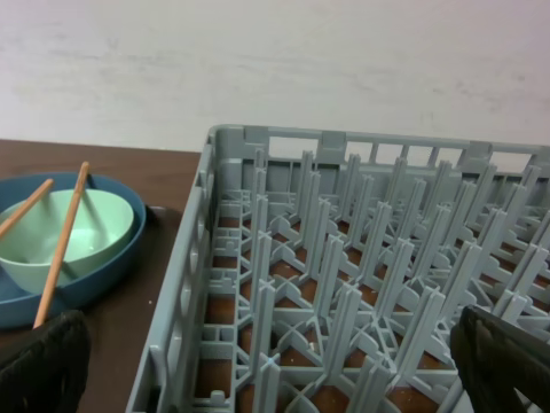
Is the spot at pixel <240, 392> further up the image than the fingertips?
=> No.
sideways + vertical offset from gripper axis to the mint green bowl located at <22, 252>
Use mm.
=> 225mm left and 110mm down.
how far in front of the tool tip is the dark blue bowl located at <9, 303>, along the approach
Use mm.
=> Roughly 128mm.
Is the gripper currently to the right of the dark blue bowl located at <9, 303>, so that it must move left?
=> Yes.
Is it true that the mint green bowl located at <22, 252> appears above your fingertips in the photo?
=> Yes.
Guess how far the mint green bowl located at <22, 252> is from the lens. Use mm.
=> Roughly 340mm.
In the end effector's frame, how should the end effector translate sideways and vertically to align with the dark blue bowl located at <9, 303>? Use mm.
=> 175mm left and 94mm down.
